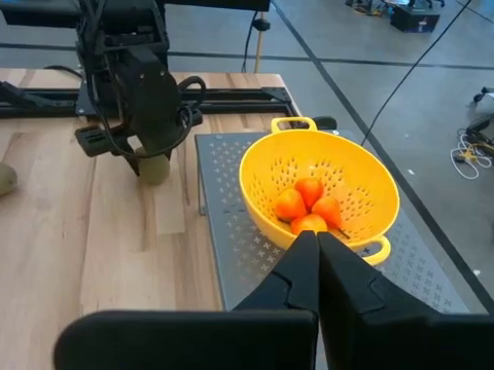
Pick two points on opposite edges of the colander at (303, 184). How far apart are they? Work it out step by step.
Real span ≈ 15.3 cm
Edge pixels: (239, 172), (399, 202)
Apparent span = √((399 - 239)² + (202 - 172)²) = 163 px
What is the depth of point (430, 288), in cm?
33.8
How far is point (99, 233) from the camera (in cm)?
48.3
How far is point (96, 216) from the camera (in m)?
0.50
